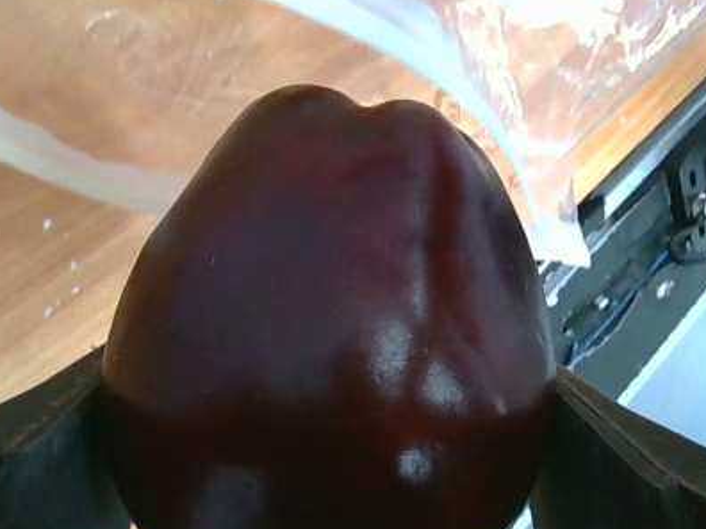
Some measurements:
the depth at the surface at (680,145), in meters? 0.379
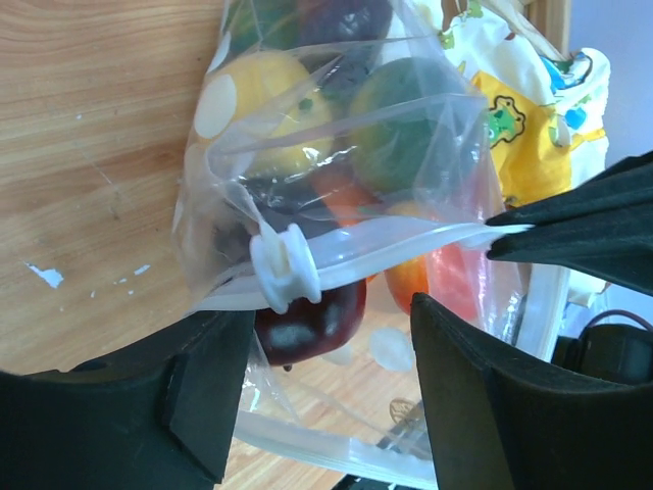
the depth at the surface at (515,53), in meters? 0.371
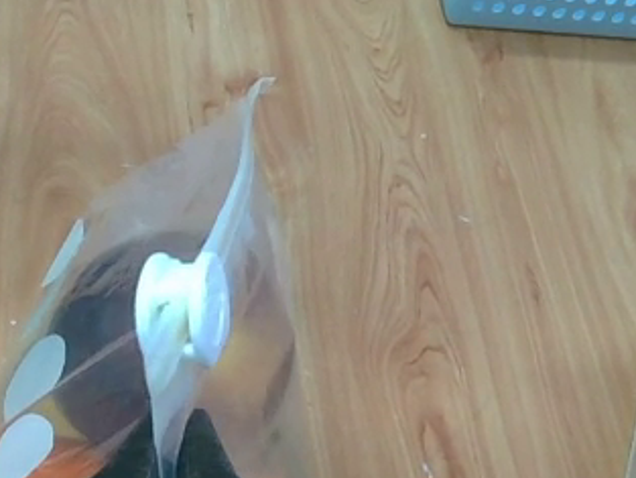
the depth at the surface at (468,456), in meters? 0.426
